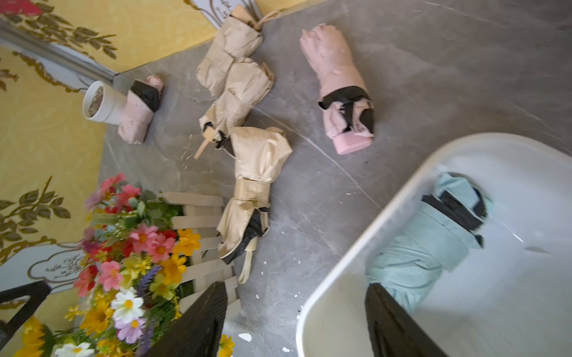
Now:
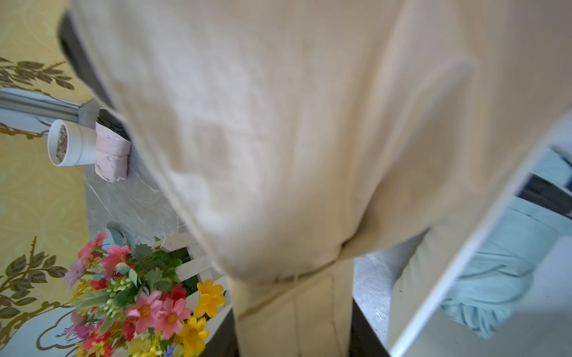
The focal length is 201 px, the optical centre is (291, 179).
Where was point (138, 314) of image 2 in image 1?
[137, 238]
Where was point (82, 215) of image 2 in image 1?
[95, 169]
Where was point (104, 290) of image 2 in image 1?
[115, 215]
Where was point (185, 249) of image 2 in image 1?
[181, 206]
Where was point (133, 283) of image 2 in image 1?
[139, 214]
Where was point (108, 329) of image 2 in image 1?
[112, 245]
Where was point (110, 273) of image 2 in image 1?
[120, 205]
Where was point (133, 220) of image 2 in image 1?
[140, 181]
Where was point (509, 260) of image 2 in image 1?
[424, 256]
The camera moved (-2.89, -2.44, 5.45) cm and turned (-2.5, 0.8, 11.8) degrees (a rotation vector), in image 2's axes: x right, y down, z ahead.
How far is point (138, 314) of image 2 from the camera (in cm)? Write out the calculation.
Same point in image 1: (137, 238)
Lens distortion: small, but non-square pixels can throw off triangulation
Depth by eye: about 18.0 cm
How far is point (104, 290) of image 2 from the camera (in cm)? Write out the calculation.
Same point in image 1: (115, 215)
Lens distortion: small, but non-square pixels can throw off triangulation
Depth by eye: about 19.1 cm
